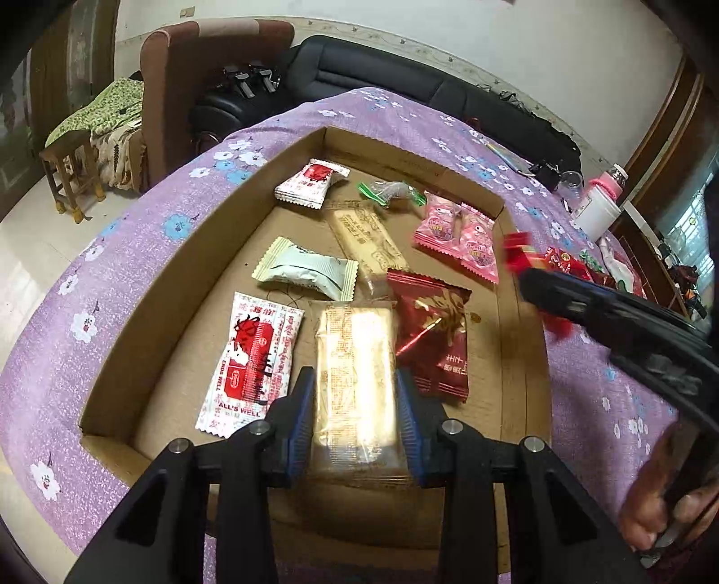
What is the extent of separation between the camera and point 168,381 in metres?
0.109

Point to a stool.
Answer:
(68, 175)

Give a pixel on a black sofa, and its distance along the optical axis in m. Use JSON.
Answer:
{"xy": [405, 77], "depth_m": 1.064}

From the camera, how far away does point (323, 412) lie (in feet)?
0.335

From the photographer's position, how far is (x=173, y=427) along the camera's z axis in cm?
9.7

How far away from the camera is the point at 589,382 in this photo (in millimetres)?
195

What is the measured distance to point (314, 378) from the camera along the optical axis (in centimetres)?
11.0

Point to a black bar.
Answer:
(598,310)

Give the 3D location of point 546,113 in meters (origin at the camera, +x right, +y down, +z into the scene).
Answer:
(1.152, -1.147, 1.086)

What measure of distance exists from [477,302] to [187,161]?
1425 millimetres

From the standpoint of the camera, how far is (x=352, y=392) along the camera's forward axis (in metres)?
0.106

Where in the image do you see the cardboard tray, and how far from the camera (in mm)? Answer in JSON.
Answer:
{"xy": [135, 333], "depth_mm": 88}

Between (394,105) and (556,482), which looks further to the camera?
(394,105)

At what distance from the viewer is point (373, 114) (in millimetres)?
392

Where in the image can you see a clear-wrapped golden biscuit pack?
(355, 382)

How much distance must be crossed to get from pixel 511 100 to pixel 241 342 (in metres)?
1.789

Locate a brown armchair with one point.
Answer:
(202, 68)

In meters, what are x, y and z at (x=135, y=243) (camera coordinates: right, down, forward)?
(-0.148, -0.039, 0.137)

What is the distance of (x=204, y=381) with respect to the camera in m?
0.115

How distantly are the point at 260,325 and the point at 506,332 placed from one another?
6.61 inches

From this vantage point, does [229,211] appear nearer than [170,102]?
Yes

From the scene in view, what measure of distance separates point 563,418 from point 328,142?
330 mm

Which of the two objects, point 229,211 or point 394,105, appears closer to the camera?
point 229,211
